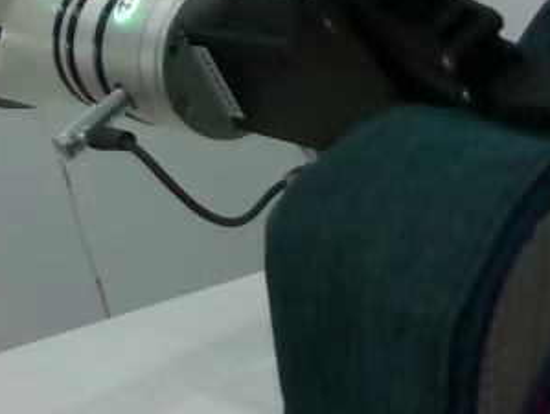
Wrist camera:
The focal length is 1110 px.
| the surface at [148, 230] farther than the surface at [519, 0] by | 1.7 ft |
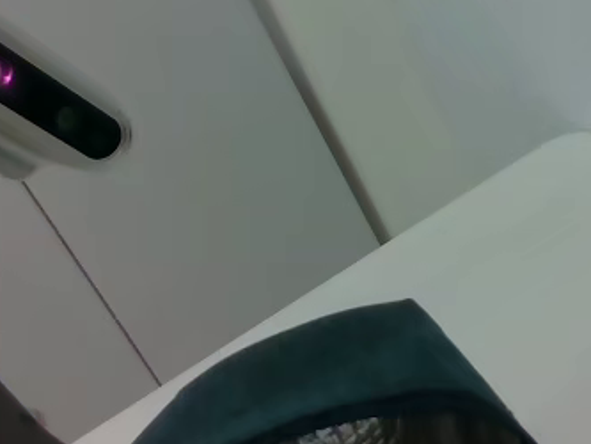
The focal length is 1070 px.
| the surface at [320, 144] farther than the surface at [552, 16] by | 2.4 ft |
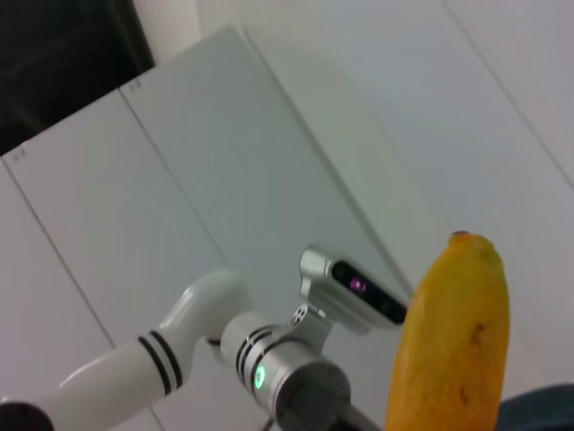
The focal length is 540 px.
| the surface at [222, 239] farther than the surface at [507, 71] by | 2.6 ft |
